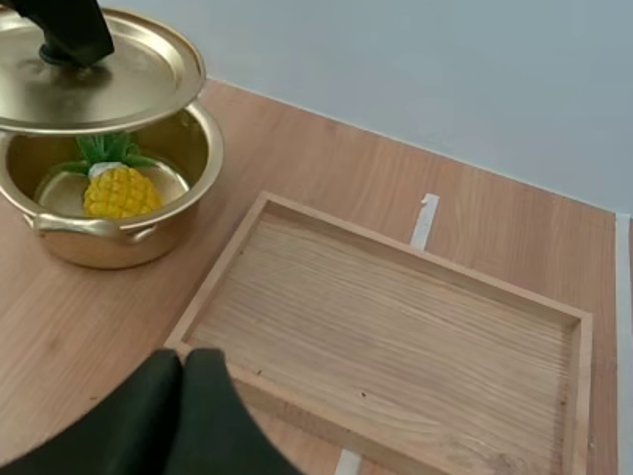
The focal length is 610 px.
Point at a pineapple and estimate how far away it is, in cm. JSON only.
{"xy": [118, 191], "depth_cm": 43.0}
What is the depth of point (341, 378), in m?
0.40
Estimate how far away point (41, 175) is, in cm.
48.3
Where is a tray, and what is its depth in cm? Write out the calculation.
Pixel: (393, 346)
Edge pixels: (203, 286), (590, 435)
Size in pixels = √((590 − 203)² + (435 − 286)²) = 415 px
Real size ≈ 26.0 cm
Distance from the camera = focal length × real size ÷ size in pixels = 610 × 26.0 ÷ 415 = 38.2 cm
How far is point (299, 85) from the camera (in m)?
0.59
